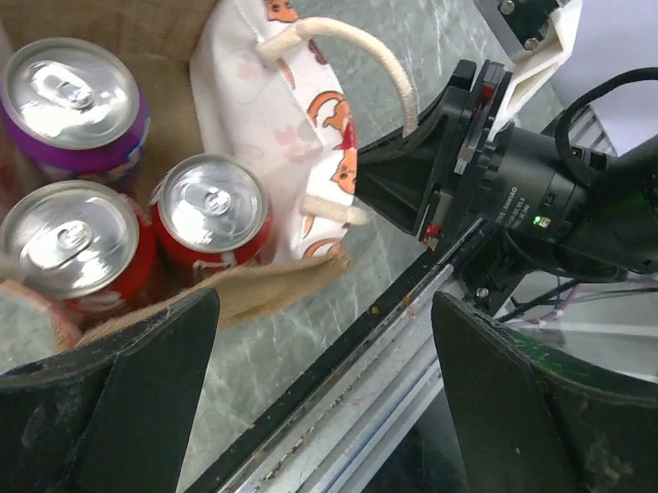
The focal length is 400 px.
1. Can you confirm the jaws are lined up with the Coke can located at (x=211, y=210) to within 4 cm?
nope
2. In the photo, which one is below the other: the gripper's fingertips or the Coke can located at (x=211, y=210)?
the gripper's fingertips
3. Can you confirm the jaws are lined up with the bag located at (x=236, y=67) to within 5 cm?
nope
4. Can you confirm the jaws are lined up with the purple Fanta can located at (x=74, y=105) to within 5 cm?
nope
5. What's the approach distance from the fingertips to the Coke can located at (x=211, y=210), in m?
0.066
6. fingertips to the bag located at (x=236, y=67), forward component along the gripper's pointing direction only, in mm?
165
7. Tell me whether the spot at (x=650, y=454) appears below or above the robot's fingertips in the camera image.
below
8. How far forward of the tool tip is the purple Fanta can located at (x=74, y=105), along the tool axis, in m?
0.087
